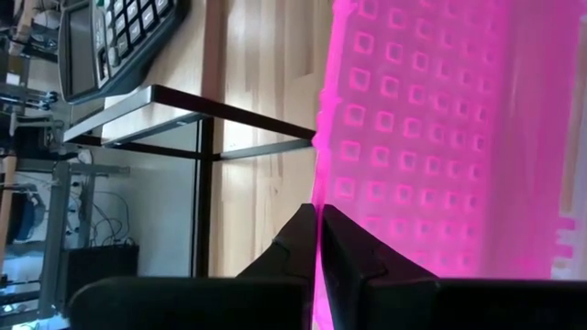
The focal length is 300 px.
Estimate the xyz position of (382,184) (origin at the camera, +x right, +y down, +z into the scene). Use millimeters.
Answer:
(44, 9, 150)

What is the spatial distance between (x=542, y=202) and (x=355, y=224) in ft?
0.568

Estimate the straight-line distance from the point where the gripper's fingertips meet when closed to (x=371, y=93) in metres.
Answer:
0.073

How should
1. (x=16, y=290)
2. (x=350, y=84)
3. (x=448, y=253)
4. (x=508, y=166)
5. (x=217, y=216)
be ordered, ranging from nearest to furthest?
1. (x=350, y=84)
2. (x=448, y=253)
3. (x=508, y=166)
4. (x=217, y=216)
5. (x=16, y=290)

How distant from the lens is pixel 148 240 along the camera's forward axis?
192.5 cm

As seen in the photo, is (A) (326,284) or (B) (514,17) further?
(B) (514,17)

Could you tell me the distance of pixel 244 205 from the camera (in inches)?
15.03

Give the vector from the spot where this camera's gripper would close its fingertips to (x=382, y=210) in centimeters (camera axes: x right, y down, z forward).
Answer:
(3.4, 0.3, 4.0)

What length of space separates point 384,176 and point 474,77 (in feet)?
0.337

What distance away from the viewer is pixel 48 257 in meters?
2.011

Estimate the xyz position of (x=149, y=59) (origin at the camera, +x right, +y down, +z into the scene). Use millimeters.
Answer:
(-121, -90, 245)

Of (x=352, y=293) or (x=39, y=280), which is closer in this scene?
(x=352, y=293)

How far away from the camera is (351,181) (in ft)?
0.458

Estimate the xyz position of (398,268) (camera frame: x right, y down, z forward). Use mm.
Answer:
(22, 21, 62)

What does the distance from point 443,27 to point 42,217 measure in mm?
2723

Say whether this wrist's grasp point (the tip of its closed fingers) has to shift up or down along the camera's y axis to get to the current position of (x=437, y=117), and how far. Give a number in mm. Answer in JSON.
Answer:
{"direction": "up", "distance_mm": 49}

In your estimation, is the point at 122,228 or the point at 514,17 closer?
the point at 514,17

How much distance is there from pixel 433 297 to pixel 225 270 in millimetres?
391

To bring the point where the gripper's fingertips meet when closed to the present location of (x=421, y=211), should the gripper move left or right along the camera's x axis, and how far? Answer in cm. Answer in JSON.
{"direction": "right", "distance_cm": 6.0}

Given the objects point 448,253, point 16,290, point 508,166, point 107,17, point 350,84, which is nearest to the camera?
point 350,84

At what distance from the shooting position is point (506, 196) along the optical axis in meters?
0.196

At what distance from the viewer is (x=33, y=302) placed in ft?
6.509

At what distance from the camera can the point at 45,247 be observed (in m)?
2.013

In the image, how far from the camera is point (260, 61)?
0.390 meters

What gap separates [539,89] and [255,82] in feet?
0.976

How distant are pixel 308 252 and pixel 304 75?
29.8 cm

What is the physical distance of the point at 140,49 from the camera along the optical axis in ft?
0.760
